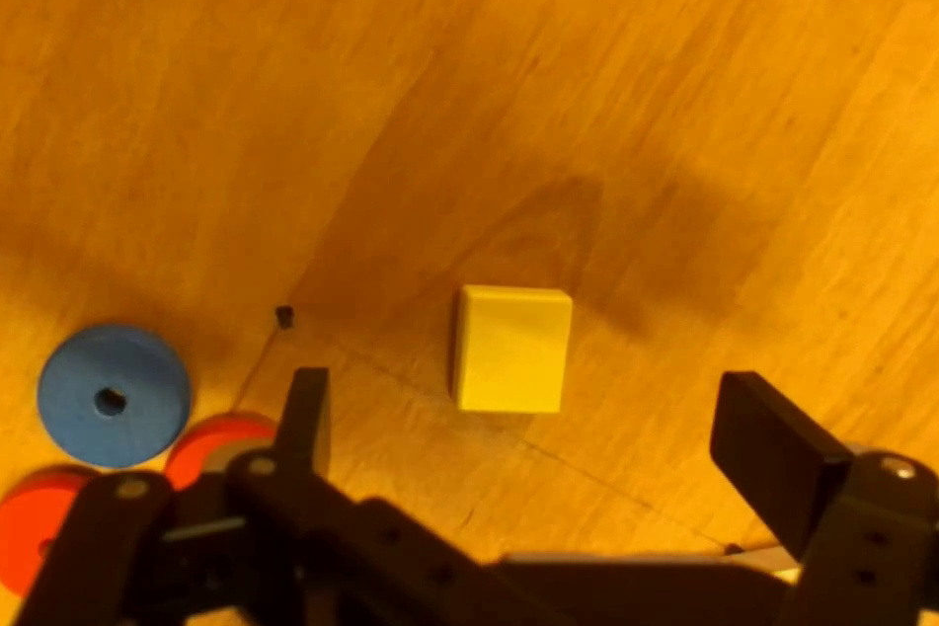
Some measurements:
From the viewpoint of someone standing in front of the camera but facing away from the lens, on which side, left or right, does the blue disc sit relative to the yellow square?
left
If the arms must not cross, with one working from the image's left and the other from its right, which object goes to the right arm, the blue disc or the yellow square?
the yellow square
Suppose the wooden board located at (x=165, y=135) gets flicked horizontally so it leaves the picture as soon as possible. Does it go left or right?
left
